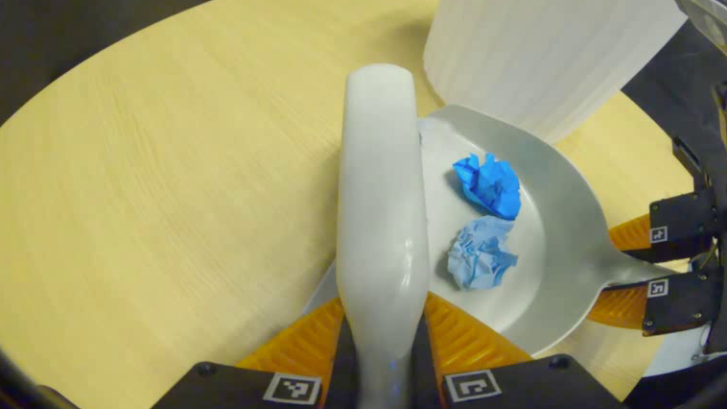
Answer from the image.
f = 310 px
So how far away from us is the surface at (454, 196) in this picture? ~243 millimeters
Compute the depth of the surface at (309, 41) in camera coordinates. ~313 millimeters
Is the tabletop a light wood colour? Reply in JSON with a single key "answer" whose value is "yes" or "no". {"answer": "yes"}
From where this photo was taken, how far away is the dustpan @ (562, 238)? ~221 millimeters
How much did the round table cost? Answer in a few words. Can't tell from the photo.
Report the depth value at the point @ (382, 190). ~119 millimeters
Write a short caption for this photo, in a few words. Gripper's view of a tabletop cleanup
